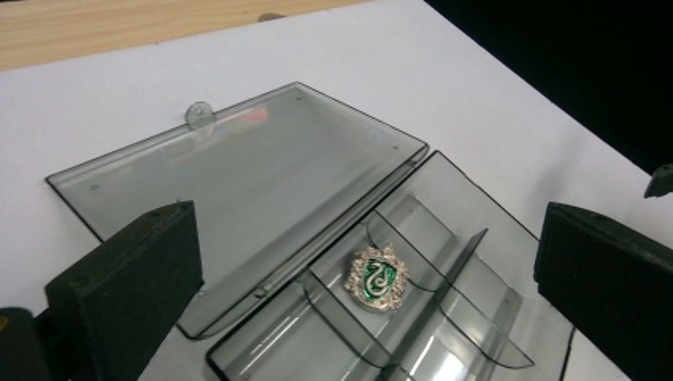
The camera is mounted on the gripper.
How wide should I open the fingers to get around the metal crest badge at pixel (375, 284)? Approx. 33 millimetres
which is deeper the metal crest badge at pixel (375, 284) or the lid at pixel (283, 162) The lid
